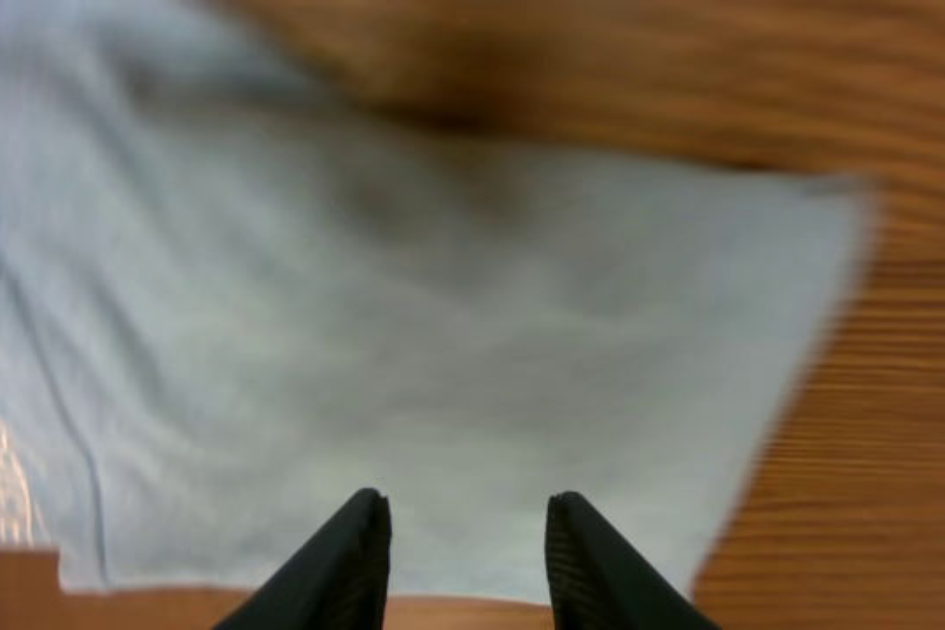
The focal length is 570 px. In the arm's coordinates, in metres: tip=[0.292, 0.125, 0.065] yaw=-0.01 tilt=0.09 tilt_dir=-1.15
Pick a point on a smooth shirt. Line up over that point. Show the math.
Smooth shirt: pixel (401, 300)
Where the gripper would land: (457, 306)
Error right in the image ≈ -0.015 m
Error up in the image ≈ 0.002 m
Image right, in the arm's axes = (cos(yaw), sin(yaw)) = (cos(-0.01), sin(-0.01)) = (1.000, -0.010)
Image up, in the arm's axes = (-sin(yaw), cos(yaw)) = (0.010, 1.000)
Move = error right × image right + error up × image up = -0.015 × (1.000, -0.010) + 0.002 × (0.010, 1.000) = (-0.015, 0.002) m
New position = tip + move = (0.292, 0.125) + (-0.015, 0.002) = (0.277, 0.127) m
Length of the move = √((-0.015)² + 0.002²) = 0.015 m
Lined up before the move (within 0.02 m)? 0.015 < 0.02, so yes
